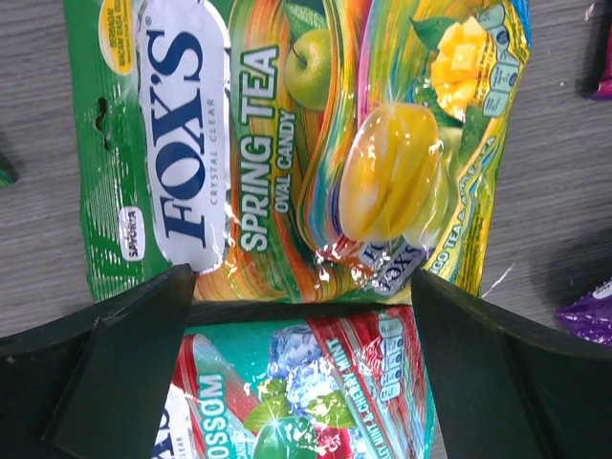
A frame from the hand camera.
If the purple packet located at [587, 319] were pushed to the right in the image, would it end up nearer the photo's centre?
no
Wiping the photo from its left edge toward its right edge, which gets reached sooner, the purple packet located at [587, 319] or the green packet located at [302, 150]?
the green packet
